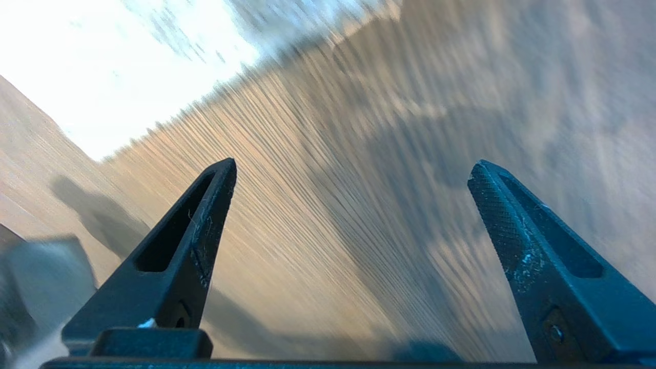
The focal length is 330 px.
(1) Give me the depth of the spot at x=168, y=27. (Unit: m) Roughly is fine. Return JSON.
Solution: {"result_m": 0.18}
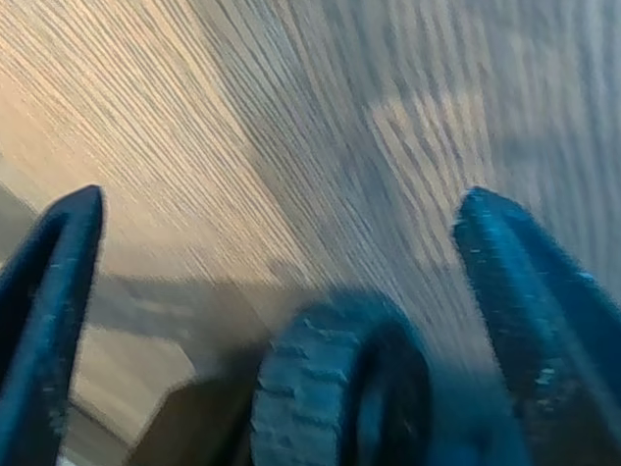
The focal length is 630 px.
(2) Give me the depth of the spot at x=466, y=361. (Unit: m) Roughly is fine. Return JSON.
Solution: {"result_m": 0.43}
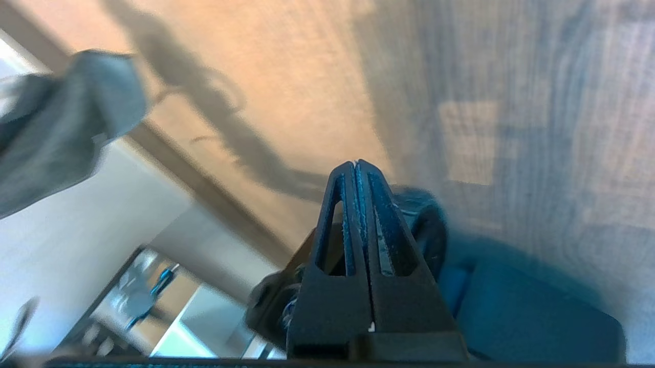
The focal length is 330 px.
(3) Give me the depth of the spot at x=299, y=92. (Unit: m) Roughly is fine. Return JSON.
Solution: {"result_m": 0.38}
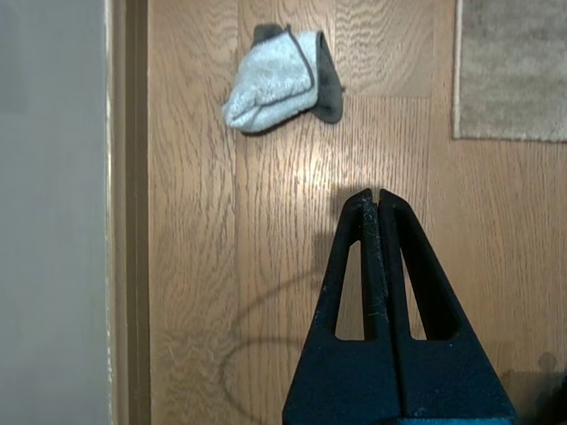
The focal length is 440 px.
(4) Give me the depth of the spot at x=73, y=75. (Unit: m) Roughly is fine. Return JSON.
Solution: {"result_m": 0.47}
